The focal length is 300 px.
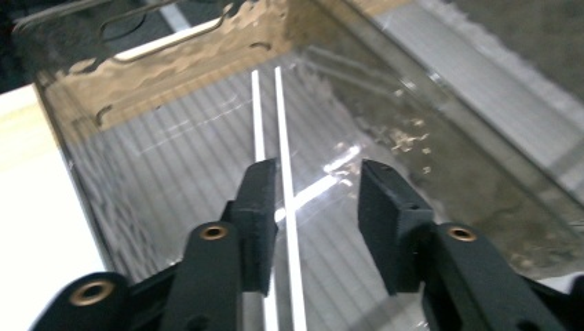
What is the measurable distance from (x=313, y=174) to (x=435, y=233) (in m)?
0.141

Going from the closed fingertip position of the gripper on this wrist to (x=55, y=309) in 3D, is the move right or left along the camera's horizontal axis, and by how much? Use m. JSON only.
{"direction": "left", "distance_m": 0.050}

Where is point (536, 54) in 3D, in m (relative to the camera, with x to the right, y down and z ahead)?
(0.210, -0.096, 0.255)

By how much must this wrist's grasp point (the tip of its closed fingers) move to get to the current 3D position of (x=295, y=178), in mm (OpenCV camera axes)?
(-7, 1, 93)

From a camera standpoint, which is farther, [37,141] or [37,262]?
[37,141]

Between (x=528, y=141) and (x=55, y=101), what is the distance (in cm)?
31.3

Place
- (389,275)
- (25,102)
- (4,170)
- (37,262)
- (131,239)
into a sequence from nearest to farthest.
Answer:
(389,275) → (131,239) → (37,262) → (4,170) → (25,102)

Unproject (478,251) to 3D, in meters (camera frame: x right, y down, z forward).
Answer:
(0.039, 0.018, 0.062)

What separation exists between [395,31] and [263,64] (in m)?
0.134

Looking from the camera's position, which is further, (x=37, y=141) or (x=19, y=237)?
(x=37, y=141)

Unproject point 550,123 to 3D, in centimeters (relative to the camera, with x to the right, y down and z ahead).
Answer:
(20.8, -3.4, 23.9)

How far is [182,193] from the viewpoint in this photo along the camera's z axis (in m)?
0.200

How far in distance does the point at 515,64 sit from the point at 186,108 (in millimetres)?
288

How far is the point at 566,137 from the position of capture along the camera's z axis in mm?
233

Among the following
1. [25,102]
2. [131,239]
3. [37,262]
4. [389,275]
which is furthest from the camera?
[25,102]

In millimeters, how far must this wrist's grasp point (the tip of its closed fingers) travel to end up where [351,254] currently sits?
89

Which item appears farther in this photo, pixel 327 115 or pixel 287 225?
pixel 327 115

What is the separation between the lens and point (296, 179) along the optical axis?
0.206m

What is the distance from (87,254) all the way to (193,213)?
0.067m

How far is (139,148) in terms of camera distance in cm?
21.4

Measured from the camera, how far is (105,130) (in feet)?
0.720

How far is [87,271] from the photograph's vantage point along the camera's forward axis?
0.580 ft

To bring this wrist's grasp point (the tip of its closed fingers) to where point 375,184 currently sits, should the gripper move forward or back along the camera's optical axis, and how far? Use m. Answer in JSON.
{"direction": "back", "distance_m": 0.024}

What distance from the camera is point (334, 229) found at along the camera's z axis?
191 millimetres

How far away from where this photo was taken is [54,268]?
0.580 feet

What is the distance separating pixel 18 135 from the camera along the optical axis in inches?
8.59

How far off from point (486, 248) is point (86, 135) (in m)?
0.198
